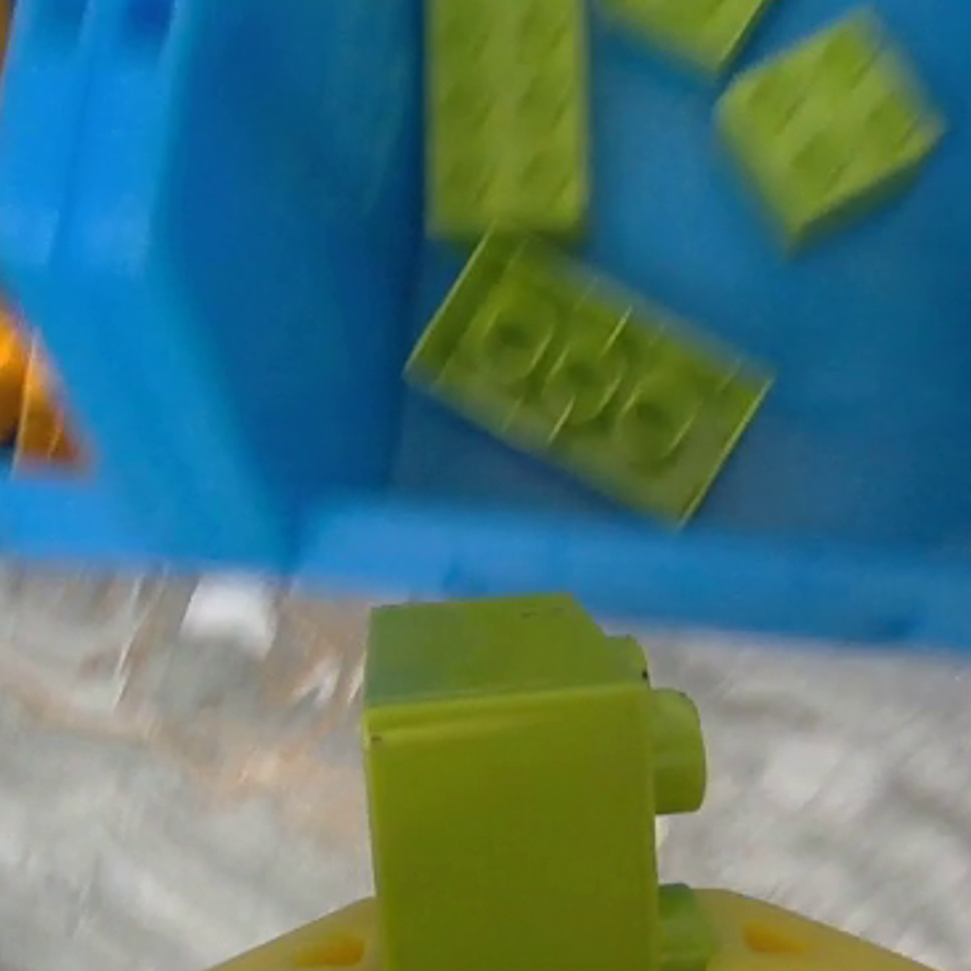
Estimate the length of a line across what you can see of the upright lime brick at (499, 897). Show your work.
Real size ≈ 1.9 cm
Edge pixels: (377, 899), (658, 895)
Apparent size = sqrt((658 - 377)^2 + (899 - 895)^2) = 281 px
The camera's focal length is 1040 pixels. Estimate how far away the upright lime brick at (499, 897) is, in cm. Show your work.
Depth = focal length * real size / apparent size = 1040 * 1.9 / 281 = 7.0 cm
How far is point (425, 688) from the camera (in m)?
0.070
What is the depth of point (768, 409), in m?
0.219
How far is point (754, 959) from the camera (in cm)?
7.6
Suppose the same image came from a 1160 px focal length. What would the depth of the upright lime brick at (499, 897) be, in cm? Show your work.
Depth = focal length * real size / apparent size = 1160 * 1.9 / 281 = 7.8 cm
